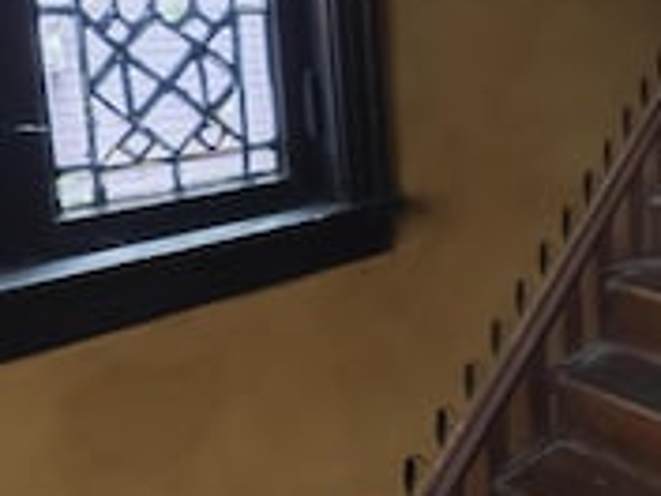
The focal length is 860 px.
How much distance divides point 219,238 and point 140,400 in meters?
0.28

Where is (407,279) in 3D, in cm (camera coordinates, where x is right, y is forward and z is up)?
(18, 182, -6)

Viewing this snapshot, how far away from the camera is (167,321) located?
1.57 metres

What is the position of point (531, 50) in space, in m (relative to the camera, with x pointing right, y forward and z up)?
(0.46, 1.88, 0.45)

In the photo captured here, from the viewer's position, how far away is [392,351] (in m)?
1.84

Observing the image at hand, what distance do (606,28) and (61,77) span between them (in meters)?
1.21

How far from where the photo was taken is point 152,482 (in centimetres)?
163

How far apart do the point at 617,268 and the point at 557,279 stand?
21 cm

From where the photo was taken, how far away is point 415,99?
174 cm

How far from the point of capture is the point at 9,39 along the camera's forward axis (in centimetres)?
142

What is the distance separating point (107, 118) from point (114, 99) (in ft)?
0.11

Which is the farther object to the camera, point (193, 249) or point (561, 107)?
point (561, 107)

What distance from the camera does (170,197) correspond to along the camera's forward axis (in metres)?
1.59

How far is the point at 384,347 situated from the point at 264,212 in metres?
0.38

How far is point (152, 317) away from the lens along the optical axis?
5.08 feet

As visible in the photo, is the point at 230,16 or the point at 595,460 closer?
the point at 230,16

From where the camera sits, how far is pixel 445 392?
194 cm

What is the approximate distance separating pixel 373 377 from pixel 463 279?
11.1 inches

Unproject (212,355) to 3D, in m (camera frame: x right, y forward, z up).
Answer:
(-0.17, 1.63, -0.17)

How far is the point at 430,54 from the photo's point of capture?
1.74 metres
